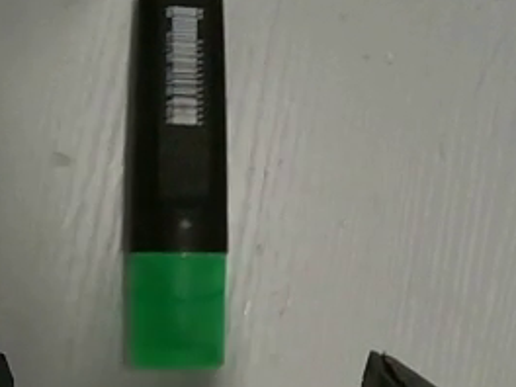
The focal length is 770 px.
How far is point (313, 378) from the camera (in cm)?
23.5
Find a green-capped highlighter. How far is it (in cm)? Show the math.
Position in the image: (174, 149)
Edges: (127, 177), (225, 178)
Apparent size = √((225 - 127)² + (178 - 177)²) = 98 px
Actual size ≈ 2.7 cm
Distance from the camera = focal length × actual size / apparent size = 770 × 2.7 / 98 = 21.2 cm
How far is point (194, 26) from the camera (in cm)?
20.8
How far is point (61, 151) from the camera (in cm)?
21.4
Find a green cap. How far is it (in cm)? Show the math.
Position in the image: (174, 290)
Edges: (176, 253), (176, 368)
Apparent size = 368 - 253 = 115 px
Actual size ≈ 3.1 cm
Distance from the camera = focal length × actual size / apparent size = 770 × 3.1 / 115 = 20.8 cm
